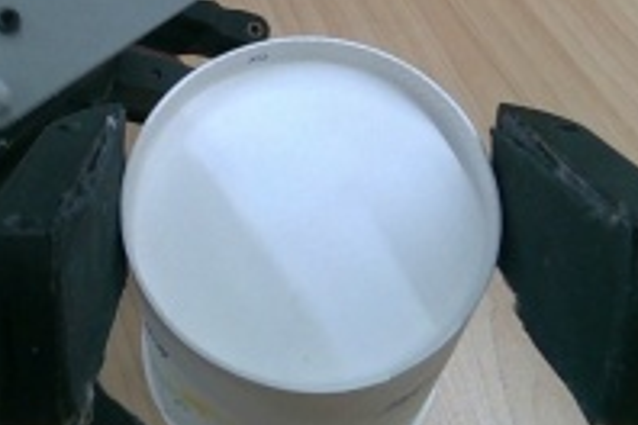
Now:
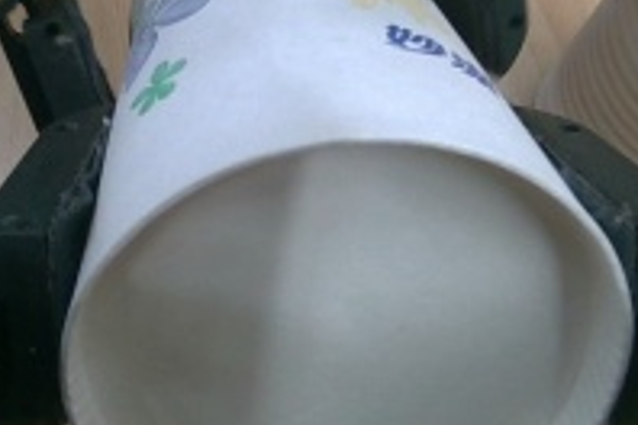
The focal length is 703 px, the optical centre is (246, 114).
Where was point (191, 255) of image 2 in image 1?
out of view
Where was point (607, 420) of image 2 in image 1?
on the gripper
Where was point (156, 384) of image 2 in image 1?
out of view
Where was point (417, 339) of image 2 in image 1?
out of view
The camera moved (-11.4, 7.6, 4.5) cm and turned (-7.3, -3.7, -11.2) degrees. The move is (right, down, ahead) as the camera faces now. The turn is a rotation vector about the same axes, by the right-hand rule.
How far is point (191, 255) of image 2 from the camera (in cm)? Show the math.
In image 1: out of view, so can't triangulate
Estimated depth ≈ 7.1 cm
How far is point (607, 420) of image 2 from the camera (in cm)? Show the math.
In image 1: it moves with the camera, so can't triangulate
Estimated depth ≈ 7.8 cm
